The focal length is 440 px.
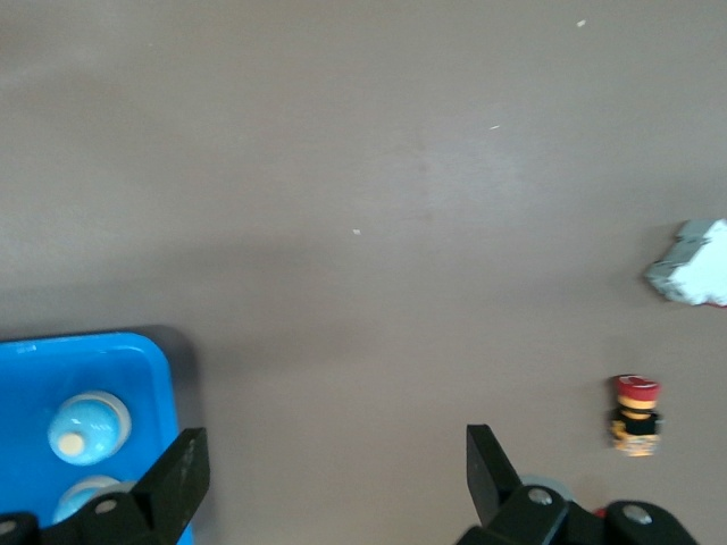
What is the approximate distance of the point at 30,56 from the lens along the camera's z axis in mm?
383

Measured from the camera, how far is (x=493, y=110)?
421 millimetres

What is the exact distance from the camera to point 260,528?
17.78 inches

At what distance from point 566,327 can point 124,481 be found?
47.0 centimetres

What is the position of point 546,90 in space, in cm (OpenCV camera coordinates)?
(17.5, -17.9, 42.3)

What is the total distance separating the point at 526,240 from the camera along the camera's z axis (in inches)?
17.29

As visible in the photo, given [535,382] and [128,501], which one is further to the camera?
[535,382]

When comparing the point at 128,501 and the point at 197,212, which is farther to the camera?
the point at 197,212

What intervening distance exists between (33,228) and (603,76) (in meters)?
0.559

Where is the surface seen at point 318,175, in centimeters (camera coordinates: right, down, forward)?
(-4.5, -9.3, 41.5)

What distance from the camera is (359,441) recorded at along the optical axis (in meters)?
0.449

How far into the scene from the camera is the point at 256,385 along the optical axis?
0.433 meters

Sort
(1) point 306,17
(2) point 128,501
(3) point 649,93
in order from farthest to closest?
(3) point 649,93
(1) point 306,17
(2) point 128,501

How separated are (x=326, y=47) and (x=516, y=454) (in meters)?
0.451

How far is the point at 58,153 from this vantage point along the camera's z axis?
39.4 centimetres

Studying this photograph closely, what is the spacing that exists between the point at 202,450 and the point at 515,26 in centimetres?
44.4

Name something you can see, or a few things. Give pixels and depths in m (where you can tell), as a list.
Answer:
- bell [89, 427]: 0.384 m
- red push-button [601, 512]

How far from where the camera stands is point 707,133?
441mm
